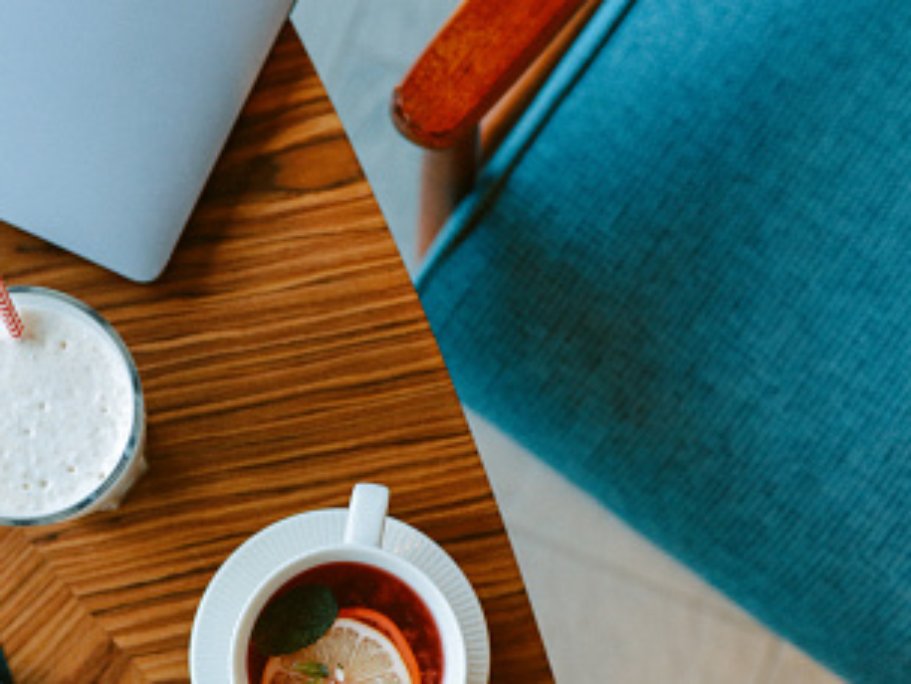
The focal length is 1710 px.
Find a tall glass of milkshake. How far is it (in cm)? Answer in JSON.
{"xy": [25, 410], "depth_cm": 67.9}
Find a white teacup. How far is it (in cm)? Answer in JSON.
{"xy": [413, 580], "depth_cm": 67.8}
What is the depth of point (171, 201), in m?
0.717
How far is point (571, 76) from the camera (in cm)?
86.3
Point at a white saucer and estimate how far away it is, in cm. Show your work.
Location: (225, 625)
Endpoints: (189, 667), (488, 640)
Apparent size = sqrt((488 - 189)**2 + (667 - 640)**2) = 300 px
Physical size ~ 12.5 cm
Depth = focal length * physical size / apparent size = 1710 * 12.5 / 300 = 71.2 cm
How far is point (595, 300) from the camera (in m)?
0.854
